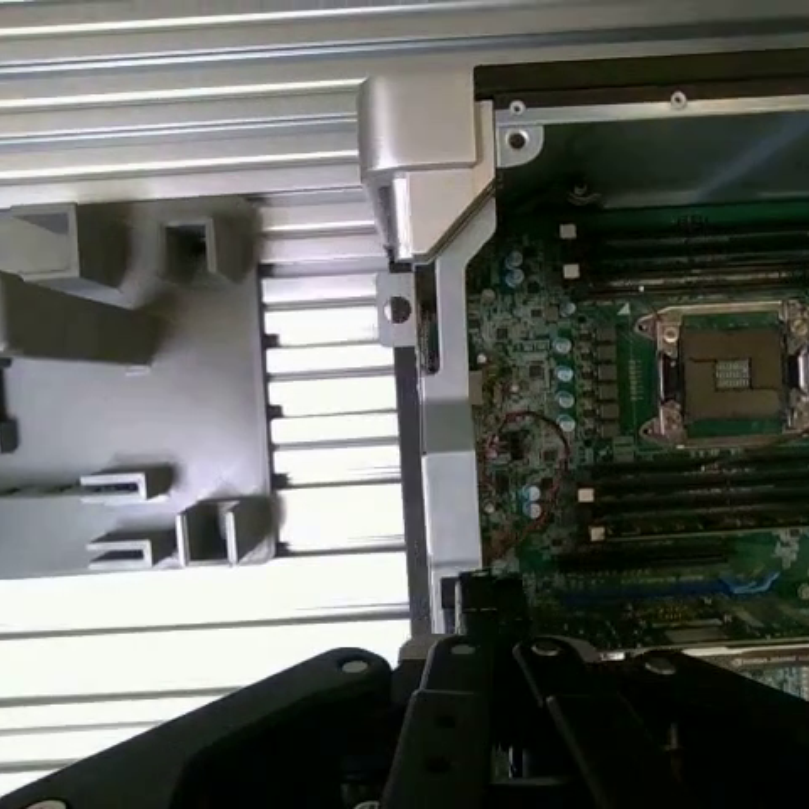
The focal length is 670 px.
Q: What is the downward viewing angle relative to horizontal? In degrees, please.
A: 87
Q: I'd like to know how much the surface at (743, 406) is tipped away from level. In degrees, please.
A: 7
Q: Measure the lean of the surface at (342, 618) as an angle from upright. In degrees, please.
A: 90
